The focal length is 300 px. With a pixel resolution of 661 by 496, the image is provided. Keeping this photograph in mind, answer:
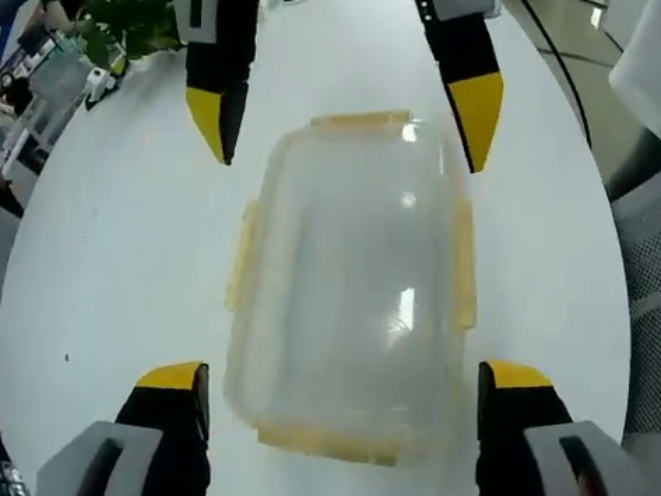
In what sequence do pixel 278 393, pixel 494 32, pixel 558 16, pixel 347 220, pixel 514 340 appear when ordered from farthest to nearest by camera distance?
pixel 558 16 → pixel 494 32 → pixel 347 220 → pixel 278 393 → pixel 514 340

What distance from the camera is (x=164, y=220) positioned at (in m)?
0.283

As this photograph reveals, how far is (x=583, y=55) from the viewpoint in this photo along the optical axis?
1099 millimetres

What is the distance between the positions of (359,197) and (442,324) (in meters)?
0.114

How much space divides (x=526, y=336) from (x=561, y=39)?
2315 mm

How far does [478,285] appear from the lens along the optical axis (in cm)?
18.1

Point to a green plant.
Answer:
(126, 9)

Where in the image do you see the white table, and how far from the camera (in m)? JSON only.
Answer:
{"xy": [112, 252], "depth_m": 0.295}

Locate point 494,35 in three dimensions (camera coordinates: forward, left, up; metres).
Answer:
(0.268, -0.208, 0.276)

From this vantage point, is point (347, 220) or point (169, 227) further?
point (169, 227)

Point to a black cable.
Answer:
(565,70)

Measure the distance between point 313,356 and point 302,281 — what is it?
0.055 meters

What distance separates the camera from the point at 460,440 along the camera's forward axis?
148 millimetres

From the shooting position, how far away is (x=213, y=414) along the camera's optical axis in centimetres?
19.6

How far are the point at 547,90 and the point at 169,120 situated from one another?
0.492 meters

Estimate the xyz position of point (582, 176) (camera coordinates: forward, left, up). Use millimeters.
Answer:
(181, -215, 58)

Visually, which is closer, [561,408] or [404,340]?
[561,408]

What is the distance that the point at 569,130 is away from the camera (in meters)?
0.198

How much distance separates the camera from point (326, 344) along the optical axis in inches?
7.70

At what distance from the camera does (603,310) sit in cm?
14.4

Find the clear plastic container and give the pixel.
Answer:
(350, 287)
